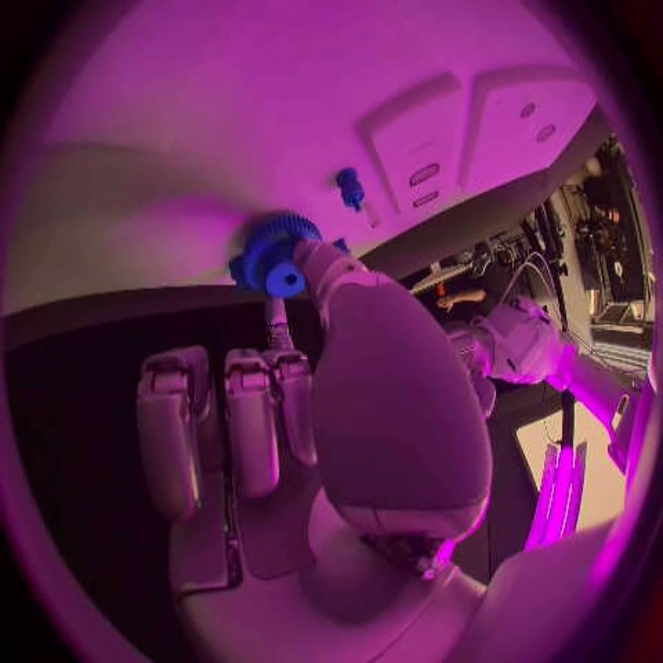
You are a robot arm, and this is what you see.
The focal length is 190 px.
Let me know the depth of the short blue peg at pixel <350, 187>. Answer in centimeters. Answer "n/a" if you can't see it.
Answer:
The short blue peg at pixel <350, 187> is at a depth of 9.7 centimetres.
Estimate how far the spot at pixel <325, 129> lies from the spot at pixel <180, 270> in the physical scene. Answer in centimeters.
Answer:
The vector from the spot at pixel <180, 270> to the spot at pixel <325, 129> has a length of 12.4 centimetres.
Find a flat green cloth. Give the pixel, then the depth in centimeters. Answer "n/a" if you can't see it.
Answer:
n/a
